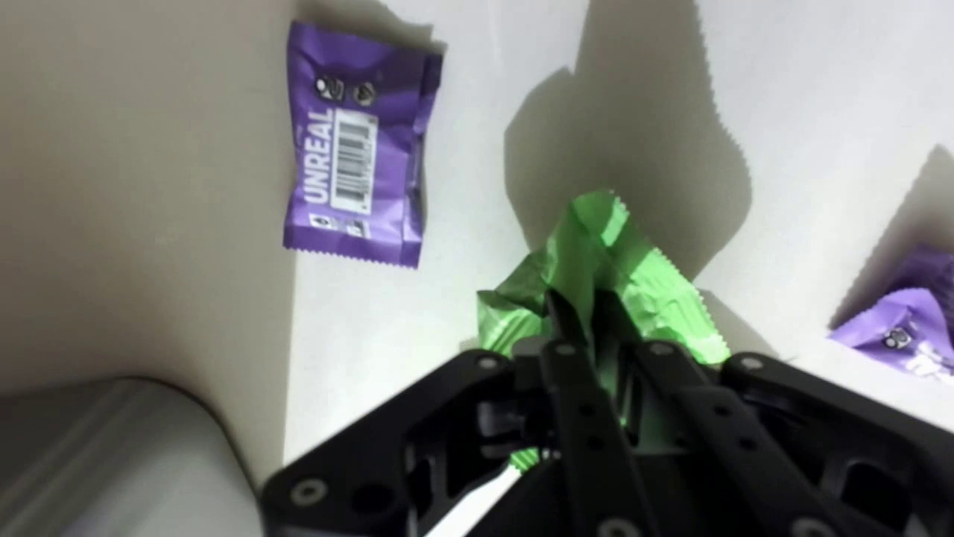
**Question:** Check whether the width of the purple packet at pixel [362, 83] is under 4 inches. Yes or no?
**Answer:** yes

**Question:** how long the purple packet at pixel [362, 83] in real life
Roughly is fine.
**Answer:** 3 inches

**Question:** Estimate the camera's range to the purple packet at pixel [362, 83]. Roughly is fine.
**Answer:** 7 inches

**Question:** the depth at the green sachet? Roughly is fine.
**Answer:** 6 inches

